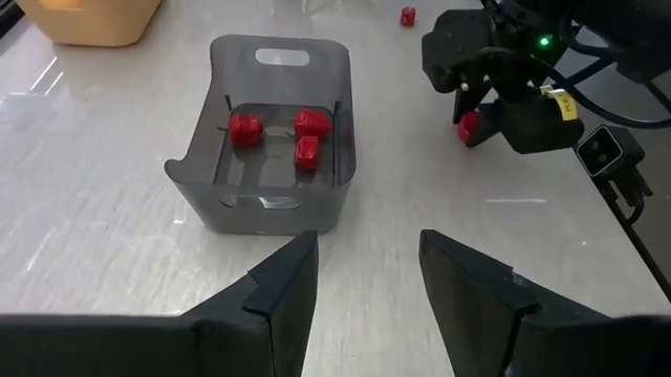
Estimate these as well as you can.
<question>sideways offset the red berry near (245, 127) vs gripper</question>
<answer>Roughly 0.105 meters to the left for the red berry near (245, 127).</answer>
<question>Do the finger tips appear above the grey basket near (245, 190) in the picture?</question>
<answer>No.</answer>
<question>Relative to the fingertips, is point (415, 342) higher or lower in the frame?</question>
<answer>Point (415, 342) is lower in the frame.</answer>
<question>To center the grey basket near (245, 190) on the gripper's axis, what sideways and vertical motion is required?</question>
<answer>The in-plane displacement from the gripper axis to the grey basket near (245, 190) amounts to 0.076 meters to the left and 0.025 meters down.</answer>
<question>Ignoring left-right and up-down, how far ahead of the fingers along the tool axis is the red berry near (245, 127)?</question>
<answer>Something like 0.249 meters.</answer>
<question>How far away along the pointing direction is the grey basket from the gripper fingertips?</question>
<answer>That'd be 0.129 meters.</answer>
